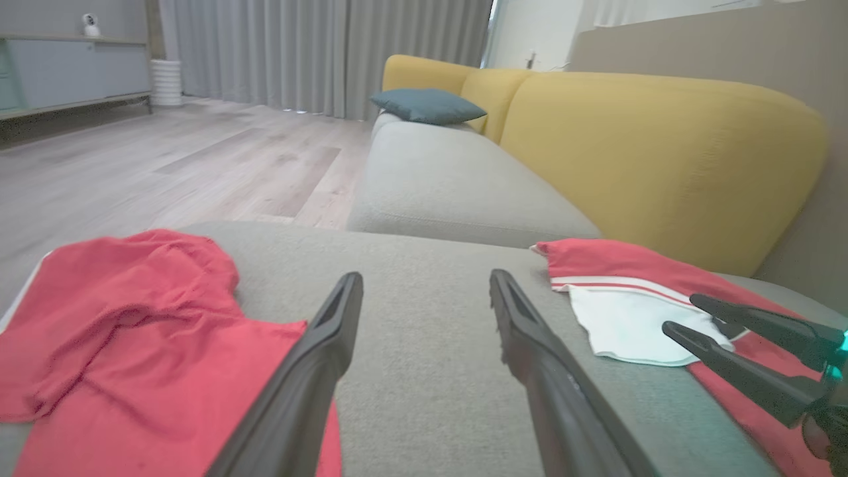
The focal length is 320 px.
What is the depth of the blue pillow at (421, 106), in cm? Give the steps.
Actual size ≈ 52.0 cm
Opposite edges: (380, 106), (477, 106)
Apparent size = 477 − 380 = 97 px
Distance = focal length × actual size ÷ apparent size = 320 × 52.0 ÷ 97 = 171.5 cm
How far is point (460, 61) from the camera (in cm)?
331.3
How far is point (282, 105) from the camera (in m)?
3.369
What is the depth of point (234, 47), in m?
3.095
